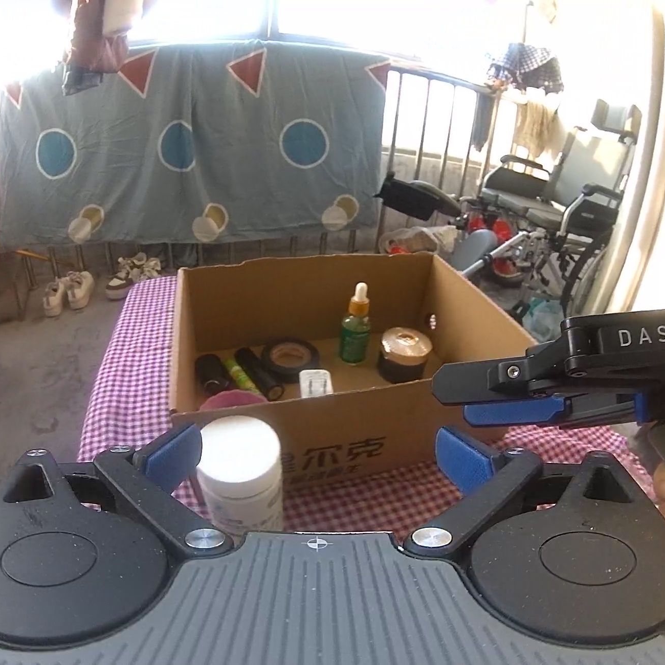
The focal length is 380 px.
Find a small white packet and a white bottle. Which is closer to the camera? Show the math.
Small white packet: pixel (316, 383), depth ≈ 32.9 cm
White bottle: pixel (240, 473), depth ≈ 18.7 cm
Comparison: 18.7 < 32.9
Closer: white bottle
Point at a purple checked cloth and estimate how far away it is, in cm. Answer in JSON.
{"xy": [134, 358], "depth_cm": 40.4}
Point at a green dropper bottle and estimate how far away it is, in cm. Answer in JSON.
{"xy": [355, 332], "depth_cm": 40.0}
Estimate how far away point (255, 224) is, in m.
1.553
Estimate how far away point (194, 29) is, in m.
1.150
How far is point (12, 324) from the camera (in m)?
1.179
